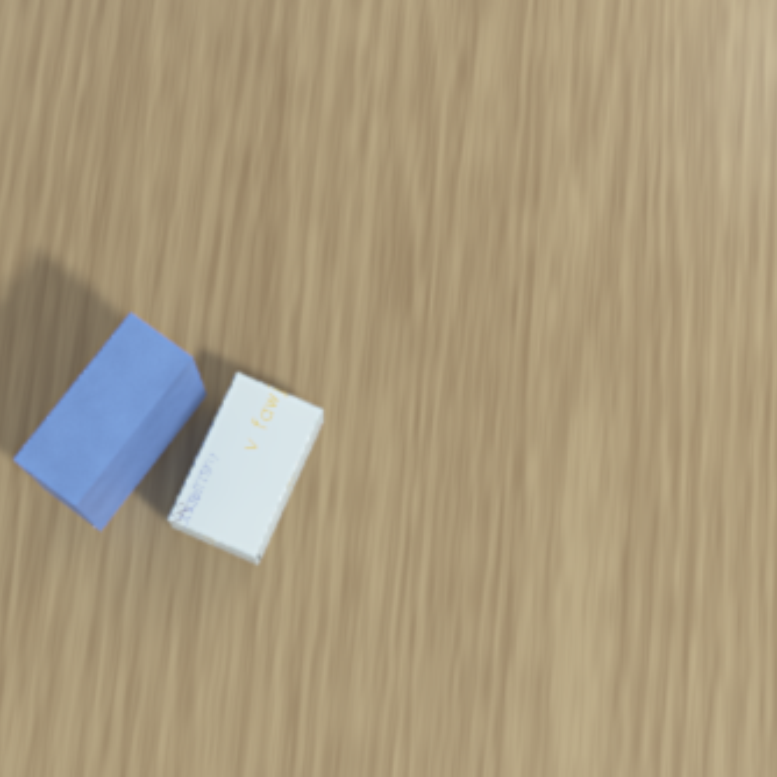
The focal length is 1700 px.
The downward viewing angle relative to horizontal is 77 deg.
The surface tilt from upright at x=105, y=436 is 90 deg.
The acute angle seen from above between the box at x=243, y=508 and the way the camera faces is 19 deg.
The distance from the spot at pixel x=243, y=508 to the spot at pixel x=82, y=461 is 8.3 centimeters.
